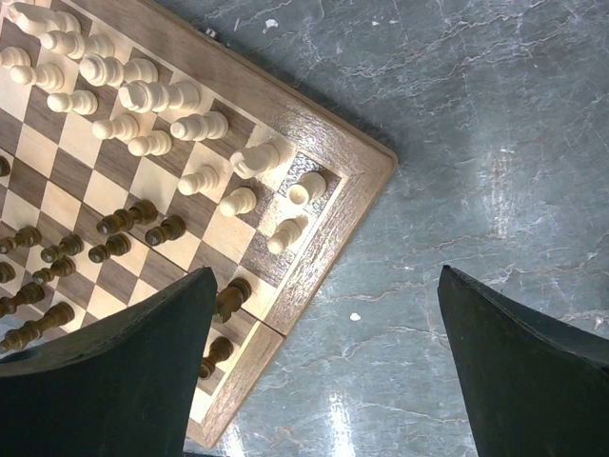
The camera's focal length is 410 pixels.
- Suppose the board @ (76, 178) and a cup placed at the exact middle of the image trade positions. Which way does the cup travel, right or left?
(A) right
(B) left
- B
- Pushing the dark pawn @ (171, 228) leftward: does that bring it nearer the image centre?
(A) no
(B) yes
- A
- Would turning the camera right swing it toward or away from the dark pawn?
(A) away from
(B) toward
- A
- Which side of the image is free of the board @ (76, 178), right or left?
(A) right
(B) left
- A
